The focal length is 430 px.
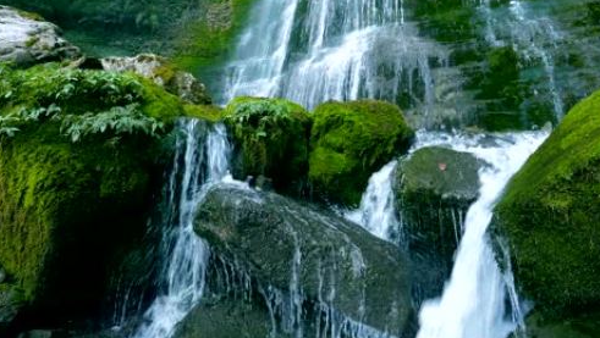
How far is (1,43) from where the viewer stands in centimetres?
706

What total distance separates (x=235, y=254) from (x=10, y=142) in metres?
2.83

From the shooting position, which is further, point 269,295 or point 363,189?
point 363,189

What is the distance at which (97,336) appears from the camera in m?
4.62

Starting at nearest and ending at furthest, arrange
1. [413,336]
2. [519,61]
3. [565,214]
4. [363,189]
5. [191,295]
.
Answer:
[565,214] → [413,336] → [191,295] → [363,189] → [519,61]

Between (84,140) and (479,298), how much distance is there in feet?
14.4

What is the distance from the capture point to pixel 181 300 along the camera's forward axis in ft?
16.6

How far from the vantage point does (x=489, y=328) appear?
4120mm

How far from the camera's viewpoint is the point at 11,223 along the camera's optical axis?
4515 millimetres

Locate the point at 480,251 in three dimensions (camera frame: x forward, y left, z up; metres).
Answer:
(4.44, -1.75, -0.80)

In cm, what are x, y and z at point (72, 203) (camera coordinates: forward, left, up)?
(438, 238, -36)

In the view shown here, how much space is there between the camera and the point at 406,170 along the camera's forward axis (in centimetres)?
542

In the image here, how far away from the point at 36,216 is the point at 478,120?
6809 millimetres

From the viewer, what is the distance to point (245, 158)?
5.83 metres

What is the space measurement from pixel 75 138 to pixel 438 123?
5.97 m

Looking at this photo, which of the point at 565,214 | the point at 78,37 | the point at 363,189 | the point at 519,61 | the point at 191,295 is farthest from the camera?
the point at 78,37

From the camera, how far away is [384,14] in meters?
10.4

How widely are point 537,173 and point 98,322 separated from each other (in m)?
4.82

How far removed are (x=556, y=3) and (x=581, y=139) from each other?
19.8 feet

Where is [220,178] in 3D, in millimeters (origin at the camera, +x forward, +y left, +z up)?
(5752, 1073, -127)

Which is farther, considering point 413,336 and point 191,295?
point 191,295

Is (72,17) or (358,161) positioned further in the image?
(72,17)

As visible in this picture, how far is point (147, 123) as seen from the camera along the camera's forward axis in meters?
5.04
